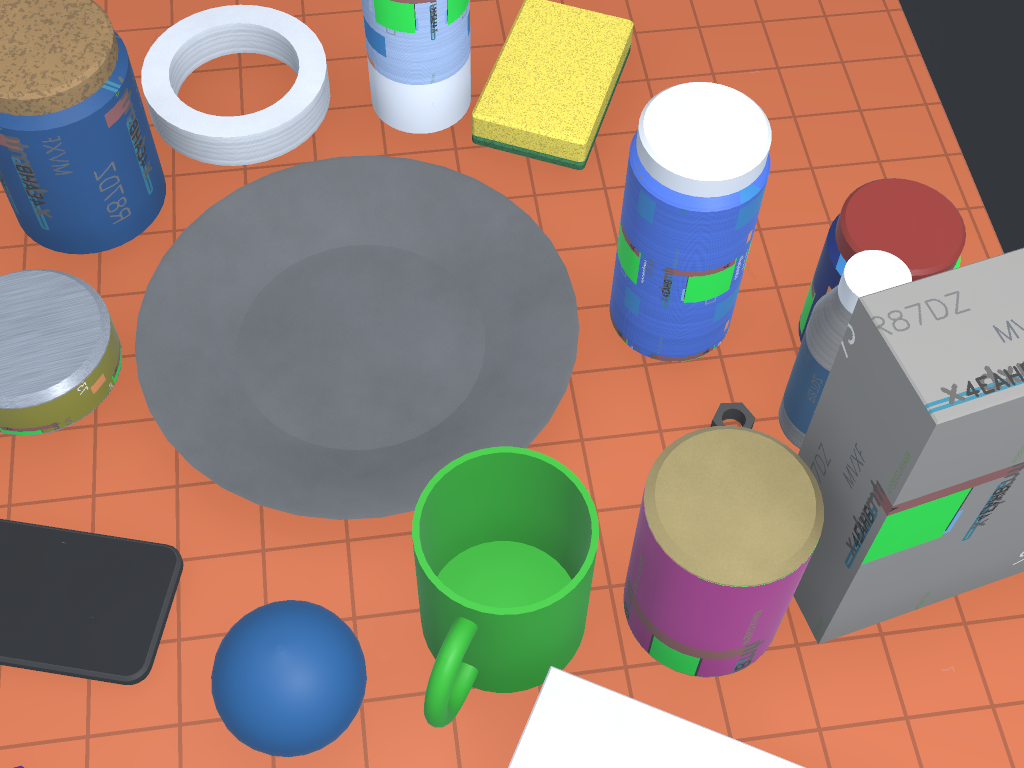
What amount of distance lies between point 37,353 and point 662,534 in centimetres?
33.3

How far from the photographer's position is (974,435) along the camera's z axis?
1.631 ft

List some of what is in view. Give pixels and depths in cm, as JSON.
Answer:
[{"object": "sponge", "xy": [552, 83], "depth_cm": 80.5}]

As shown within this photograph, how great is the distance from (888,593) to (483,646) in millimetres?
185

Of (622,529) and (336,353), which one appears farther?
(336,353)

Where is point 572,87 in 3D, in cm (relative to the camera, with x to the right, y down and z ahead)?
(3.5, -17.3, 80.3)

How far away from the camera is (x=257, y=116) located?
788mm

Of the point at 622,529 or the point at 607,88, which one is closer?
the point at 622,529

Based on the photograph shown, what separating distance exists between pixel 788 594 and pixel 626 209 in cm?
19.9

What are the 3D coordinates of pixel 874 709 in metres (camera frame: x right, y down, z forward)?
(0.166, 0.149, 0.630)

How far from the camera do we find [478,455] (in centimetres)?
59.5

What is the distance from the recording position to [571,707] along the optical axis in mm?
589

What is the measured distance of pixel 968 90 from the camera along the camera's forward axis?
90.5 cm

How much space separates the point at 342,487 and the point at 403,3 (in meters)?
0.260

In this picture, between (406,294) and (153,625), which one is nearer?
(153,625)

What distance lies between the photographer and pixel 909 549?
57.8 centimetres

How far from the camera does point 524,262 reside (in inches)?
29.30

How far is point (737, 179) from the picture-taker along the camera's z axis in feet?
2.001
